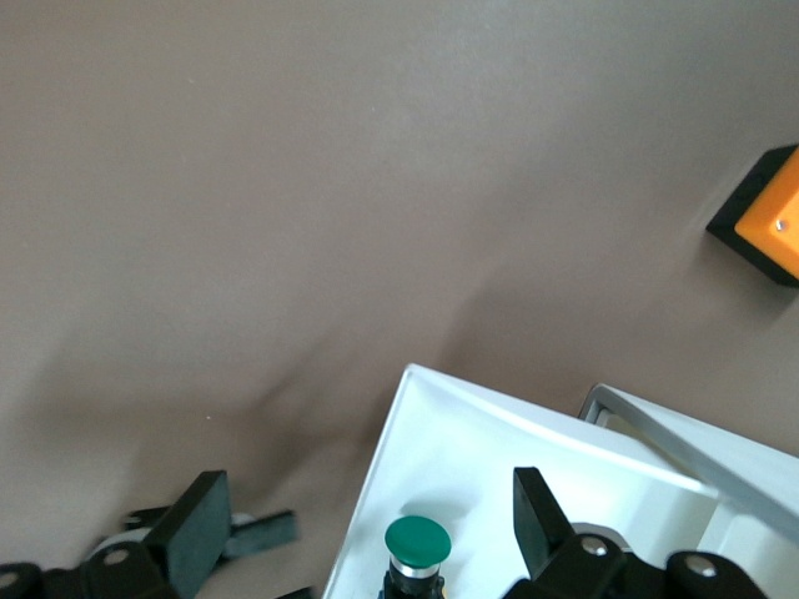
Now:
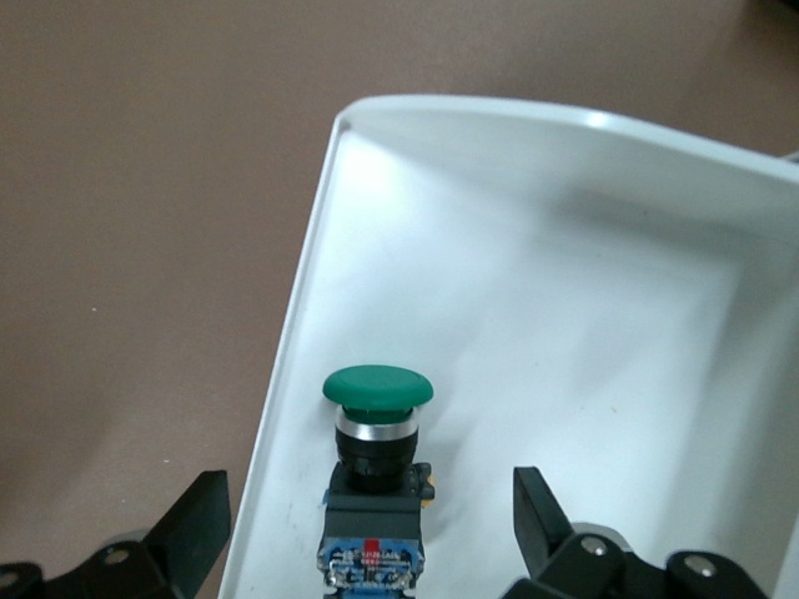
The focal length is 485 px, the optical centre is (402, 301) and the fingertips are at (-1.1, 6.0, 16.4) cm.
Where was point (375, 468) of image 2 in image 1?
[413, 591]
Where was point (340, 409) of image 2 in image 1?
[393, 555]
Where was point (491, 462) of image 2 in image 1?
[482, 577]
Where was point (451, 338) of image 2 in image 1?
[463, 504]
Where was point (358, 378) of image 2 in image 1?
[407, 534]
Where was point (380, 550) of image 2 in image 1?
out of view
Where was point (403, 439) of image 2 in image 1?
[430, 577]
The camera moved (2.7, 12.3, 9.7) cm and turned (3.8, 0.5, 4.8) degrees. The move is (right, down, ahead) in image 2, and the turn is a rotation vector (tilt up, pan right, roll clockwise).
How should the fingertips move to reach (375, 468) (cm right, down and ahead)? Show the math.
Match in image 1: (413, 591)
Lens distortion: small
With the camera's turn undone = (413, 591) rotated by (-3.8, -0.5, -4.8) degrees = (436, 634)
Shift in y = 634 - 468 = 166 px
Pixels from centre = 634 - 301 = 333 px
Depth = (focal length · move down - pixels from centre · move ahead) / shift = (485 · 12.3 - 333 · 9.7) / 166 = (5965.5 - 3230.1) / 166 = 2735.4 / 166 = 16.5 cm
Right of the camera = (x - centre x) · depth / focal length = (375 - 402) · 16.5 / 485 = -0.9 cm
Down from the camera = (y - centre y) · depth / focal length = (468 - 301) · 16.5 / 485 = 5.7 cm
From the fingertips = (right, down, depth) - fingertips = (-0.9, 5.7, 16.5) - (-1.1, 6.0, 16.4) = (0.2, -0.3, 0.1) cm
If I closed now, would that point be between the fingertips? yes
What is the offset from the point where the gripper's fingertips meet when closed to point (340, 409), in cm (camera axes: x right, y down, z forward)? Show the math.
Match in image 1: (393, 555)
Lens distortion: small
With the camera's turn undone = (393, 555) rotated by (-3.8, -0.5, -4.8) degrees = (412, 598)
Shift in y = 598 - 409 = 189 px
Pixels from centre = 598 - 301 = 297 px
Depth = (focal length · move down - pixels from centre · move ahead) / shift = (485 · 12.3 - 297 · 9.7) / 189 = (5965.5 - 2880.9) / 189 = 3084.6 / 189 = 16.3 cm
Right of the camera = (x - centre x) · depth / focal length = (340 - 402) · 16.3 / 485 = -2.1 cm
Down from the camera = (y - centre y) · depth / focal length = (409 - 301) · 16.3 / 485 = 3.6 cm
From the fingertips = (right, down, depth) - fingertips = (-2.1, 3.6, 16.3) - (-1.1, 6.0, 16.4) = (-1.0, -2.4, -0.1) cm
If I closed now, would that point be between the fingertips? no
